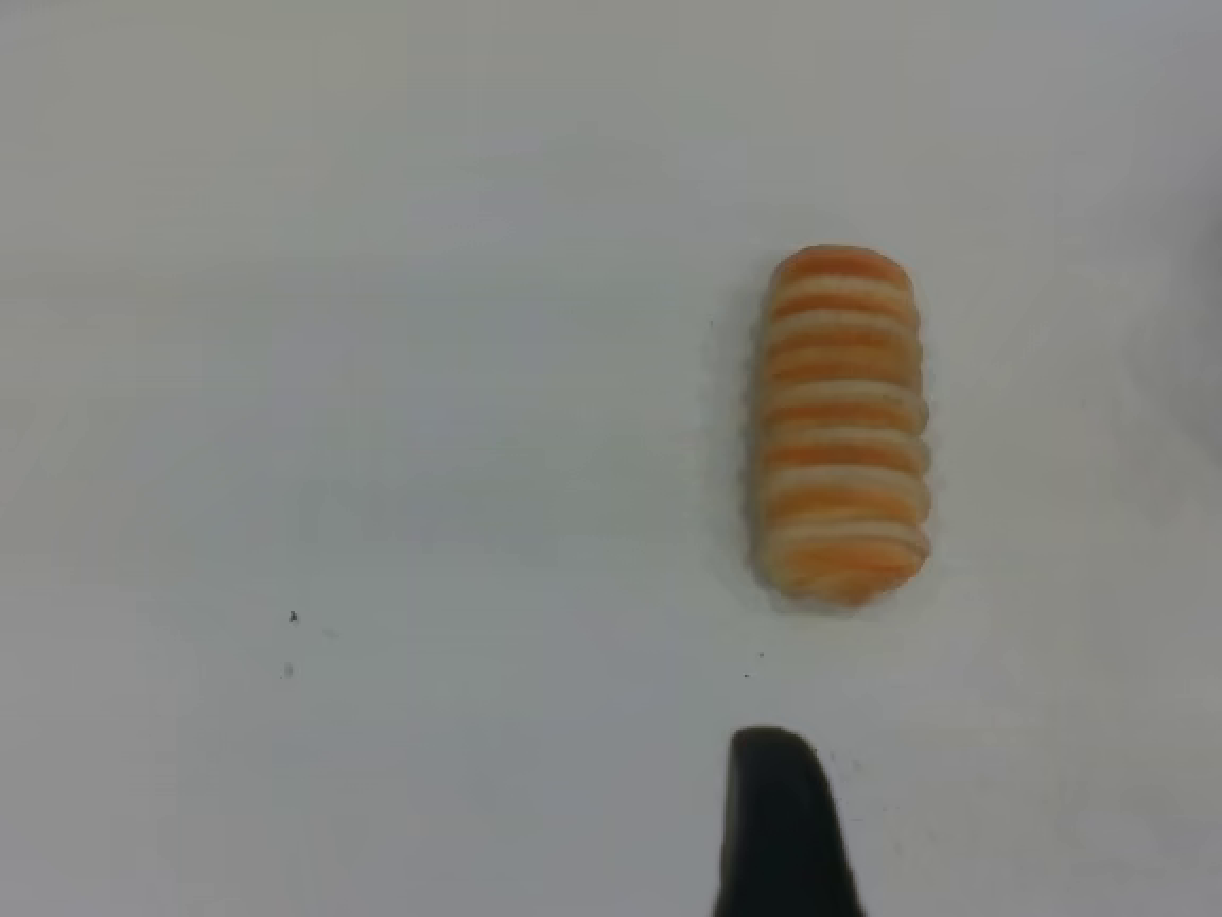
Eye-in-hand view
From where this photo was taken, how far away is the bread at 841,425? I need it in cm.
About 47.2 cm.
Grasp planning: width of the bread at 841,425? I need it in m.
About 0.064 m.
